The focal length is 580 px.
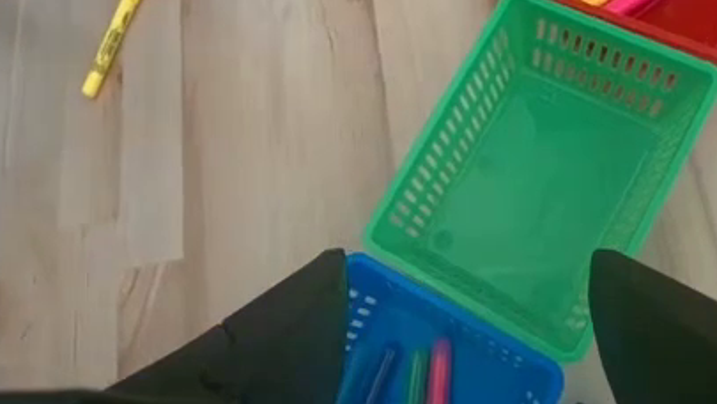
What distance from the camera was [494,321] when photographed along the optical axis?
250 millimetres

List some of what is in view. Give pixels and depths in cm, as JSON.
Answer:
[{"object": "yellow marker", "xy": [126, 11], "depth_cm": 42.4}]

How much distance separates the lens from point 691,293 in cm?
8.0

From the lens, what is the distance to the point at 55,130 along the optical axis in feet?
1.395

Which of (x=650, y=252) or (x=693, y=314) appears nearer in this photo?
(x=693, y=314)

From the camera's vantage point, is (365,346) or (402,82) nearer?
(365,346)

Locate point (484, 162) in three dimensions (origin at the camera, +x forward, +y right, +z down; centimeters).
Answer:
(32.4, 7.3, -2.3)

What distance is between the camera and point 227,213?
369 mm

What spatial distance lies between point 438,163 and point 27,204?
293 millimetres

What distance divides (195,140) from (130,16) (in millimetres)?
117

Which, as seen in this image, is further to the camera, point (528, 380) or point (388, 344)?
point (388, 344)

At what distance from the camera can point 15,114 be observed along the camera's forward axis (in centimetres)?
44.0

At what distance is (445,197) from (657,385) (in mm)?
248

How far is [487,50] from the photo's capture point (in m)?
0.288

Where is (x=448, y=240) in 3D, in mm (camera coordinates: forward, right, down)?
(319, 51, 21)

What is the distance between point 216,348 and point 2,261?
0.407 metres

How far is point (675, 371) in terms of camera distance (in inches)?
2.87

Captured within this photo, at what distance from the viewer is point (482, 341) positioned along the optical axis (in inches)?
10.86
